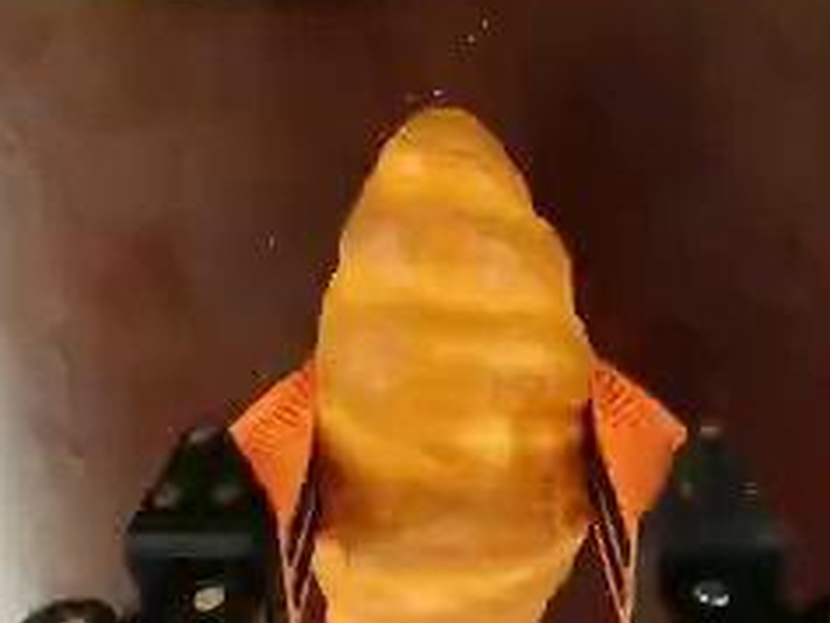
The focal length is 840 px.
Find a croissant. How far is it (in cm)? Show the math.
Location: (457, 355)
Edge pixels: (320, 432), (579, 432)
Span in the image = 579 - 320 = 259 px
True span ≈ 5.0 cm
Depth = focal length * true span / span in the image = 840 * 5.0 / 259 = 16.2 cm
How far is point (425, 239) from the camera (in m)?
0.16
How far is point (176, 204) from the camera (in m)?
0.23
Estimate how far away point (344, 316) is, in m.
0.16
